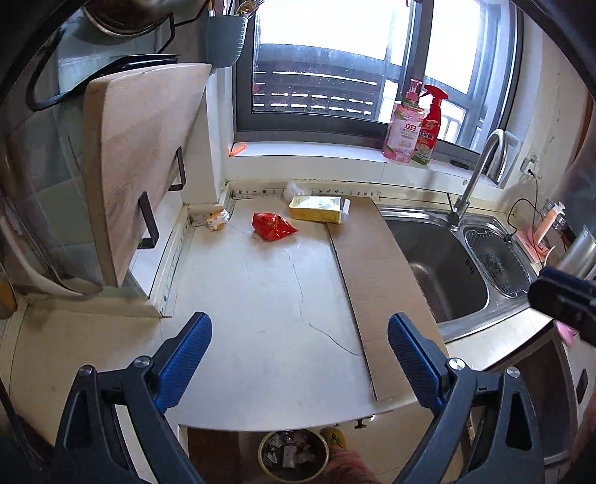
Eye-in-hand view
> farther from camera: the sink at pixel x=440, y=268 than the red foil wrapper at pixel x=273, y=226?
yes
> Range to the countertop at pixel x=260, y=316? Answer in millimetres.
369mm
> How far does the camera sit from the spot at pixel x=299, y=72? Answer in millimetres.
529mm
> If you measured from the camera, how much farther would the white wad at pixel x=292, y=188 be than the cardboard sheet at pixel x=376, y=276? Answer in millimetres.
128mm
